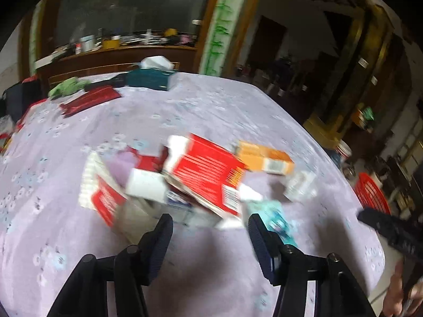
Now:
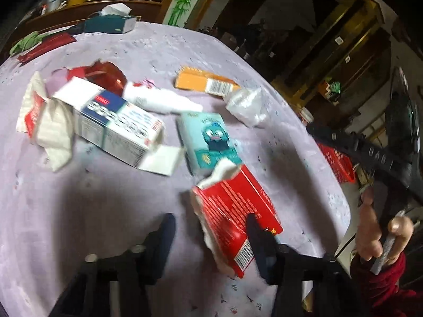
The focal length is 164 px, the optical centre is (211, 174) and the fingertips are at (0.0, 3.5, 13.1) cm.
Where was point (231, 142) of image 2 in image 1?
[289, 230]
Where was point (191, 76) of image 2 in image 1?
[249, 156]
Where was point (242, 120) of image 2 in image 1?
[297, 201]
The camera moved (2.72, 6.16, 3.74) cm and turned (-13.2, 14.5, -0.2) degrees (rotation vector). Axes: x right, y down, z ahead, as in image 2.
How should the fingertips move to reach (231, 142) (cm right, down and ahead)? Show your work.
Same point in image 1: (289, 230)
Lens distortion: too large to triangulate
Depth by eye ≈ 17.8 cm
Right of the camera = (x - centre x) · depth / focal length = (231 - 211) · 17.8 / 164 = 2.2 cm
Down from the camera = (y - centre y) · depth / focal length = (142 - 174) · 17.8 / 164 = -3.5 cm
From the fingertips = (right, down, depth) - fingertips = (2.2, -3.5, 17.8) - (0.0, 3.5, 13.1) = (2.2, -7.0, 4.7) cm
Would the fingertips close on that exact spot? no
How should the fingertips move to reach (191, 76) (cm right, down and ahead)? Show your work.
Same point in image 1: (249, 156)
Lens distortion: too large to triangulate
Depth by eye ≈ 21.6 cm
Right of the camera ≈ -3.1 cm
Down from the camera ≈ -15.0 cm
From the fingertips = (right, down, depth) - fingertips = (-3.1, -15.0, 21.6) - (0.0, 3.5, 13.1) = (-3.1, -18.5, 8.5) cm
Would the fingertips close on that exact spot? no
